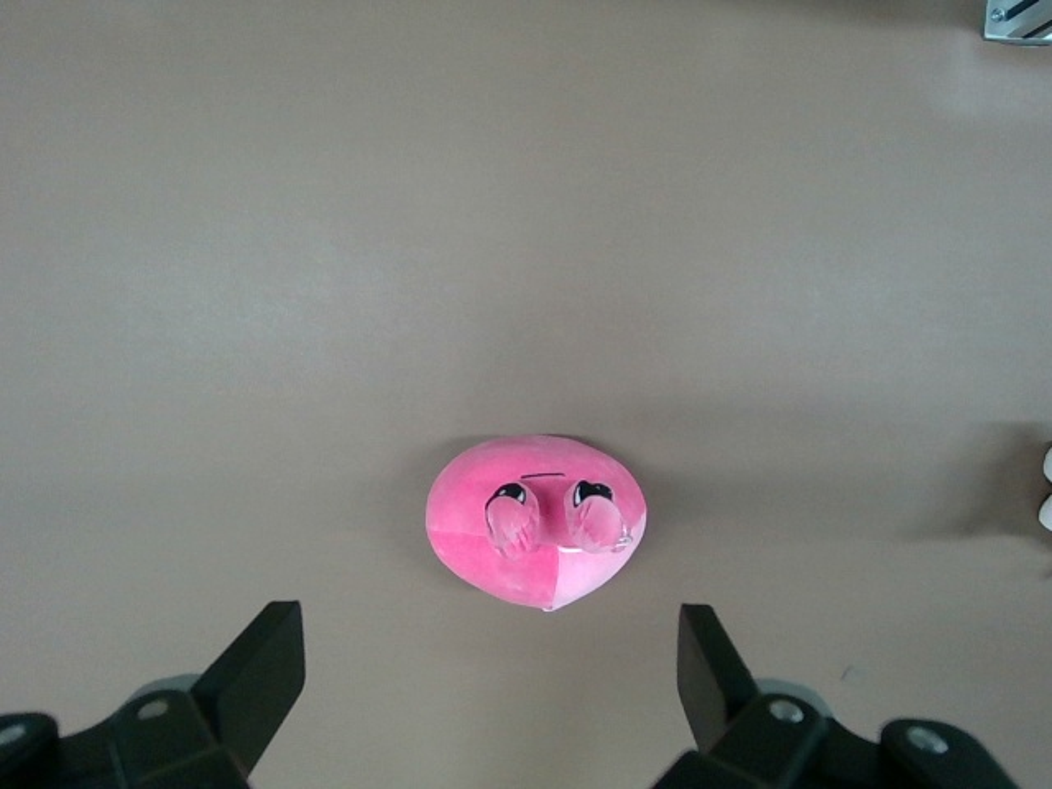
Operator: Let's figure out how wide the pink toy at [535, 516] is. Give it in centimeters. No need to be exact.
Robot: 17
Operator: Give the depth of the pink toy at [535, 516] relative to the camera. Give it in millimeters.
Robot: 465
